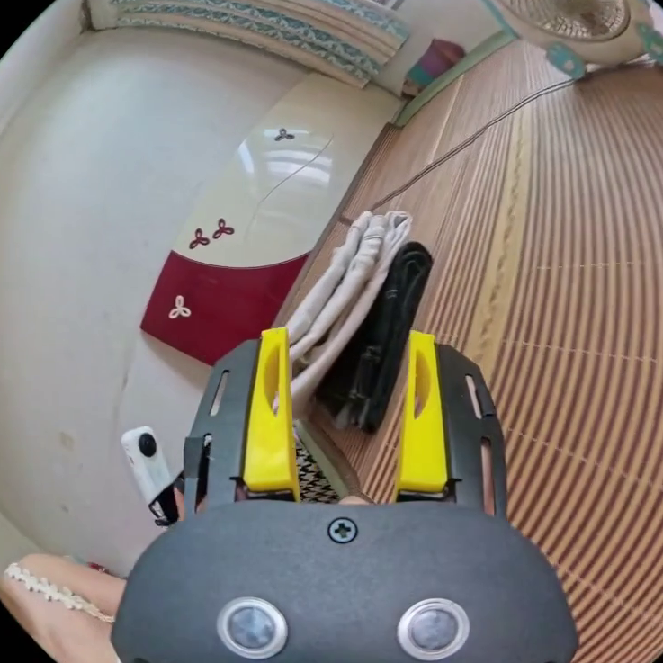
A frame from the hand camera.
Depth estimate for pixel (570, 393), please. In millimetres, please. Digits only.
139
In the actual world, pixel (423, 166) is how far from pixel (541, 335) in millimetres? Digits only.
706
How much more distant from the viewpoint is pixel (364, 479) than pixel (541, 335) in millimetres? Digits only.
162
